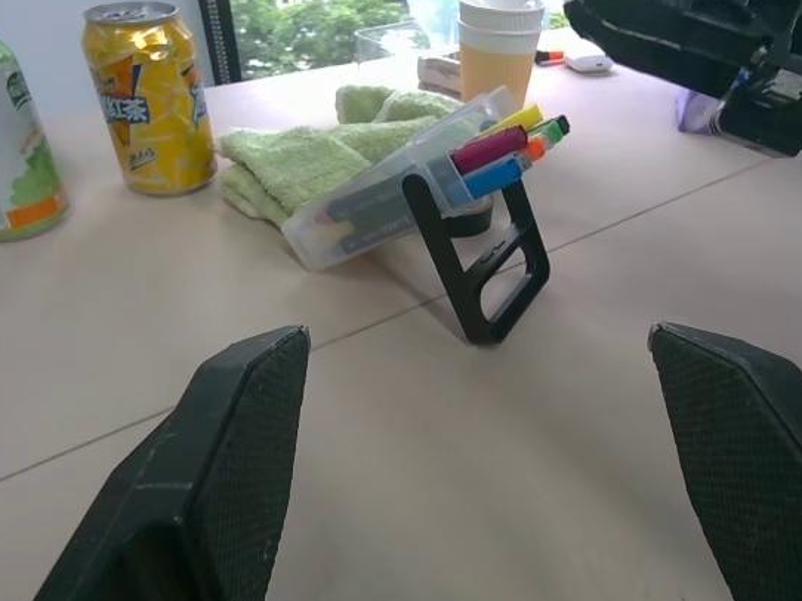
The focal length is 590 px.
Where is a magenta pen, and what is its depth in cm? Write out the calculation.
Position in the image: (475, 154)
Edge pixels: (454, 164), (526, 132)
Apparent size = sqrt((526 - 454)**2 + (164 - 132)**2) = 79 px
Real size ~ 3.3 cm
Distance from the camera = focal length * real size / apparent size = 590 * 3.3 / 79 = 24.6 cm
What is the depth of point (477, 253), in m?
0.353
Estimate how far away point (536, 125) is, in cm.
27.2
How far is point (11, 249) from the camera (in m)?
0.320
